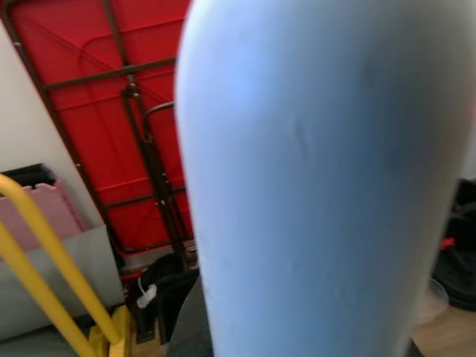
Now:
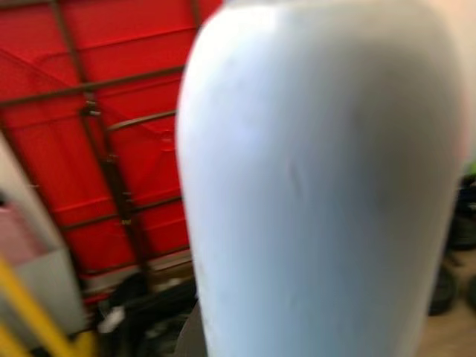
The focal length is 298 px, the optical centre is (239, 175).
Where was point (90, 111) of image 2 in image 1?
[132, 93]
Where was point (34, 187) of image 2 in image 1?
[77, 166]
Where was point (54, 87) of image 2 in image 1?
[99, 69]
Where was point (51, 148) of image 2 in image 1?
[95, 129]
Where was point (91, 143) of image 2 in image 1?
[131, 124]
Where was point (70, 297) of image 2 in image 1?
[110, 271]
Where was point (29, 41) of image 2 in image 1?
[77, 25]
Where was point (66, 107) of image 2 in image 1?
[109, 89]
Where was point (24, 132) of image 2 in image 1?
[71, 112]
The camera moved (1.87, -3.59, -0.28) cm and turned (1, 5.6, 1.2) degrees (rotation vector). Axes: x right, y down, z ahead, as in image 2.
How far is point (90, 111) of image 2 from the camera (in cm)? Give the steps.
In image 1: (132, 93)
Lens distortion: small
Corrected for the turn = (132, 93) rotated by (-1, -5.6, -1.2) degrees = (97, 98)
Shift in y = 98 - 111 = -13 px
Pixels from centre = 98 - 175 = -77 px
Depth = (focal length * move down - pixels from centre * move ahead) / shift = (298 * (-3.59) - (-77) * (-0.28)) / (-13) = (-1069.82 - 21.56) / (-13) = -1091.38 / (-13) = 84.0 cm
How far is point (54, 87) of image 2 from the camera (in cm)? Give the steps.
In image 1: (99, 69)
Lens distortion: small
Corrected for the turn = (99, 69) rotated by (-1, -5.6, -1.2) degrees = (60, 73)
Shift in y = 73 - 87 = -14 px
Pixels from centre = 73 - 175 = -102 px
Depth = (focal length * move down - pixels from centre * move ahead) / shift = (298 * (-3.59) - (-102) * (-0.28)) / (-14) = (-1069.82 - 28.56) / (-14) = -1098.38 / (-14) = 78.5 cm
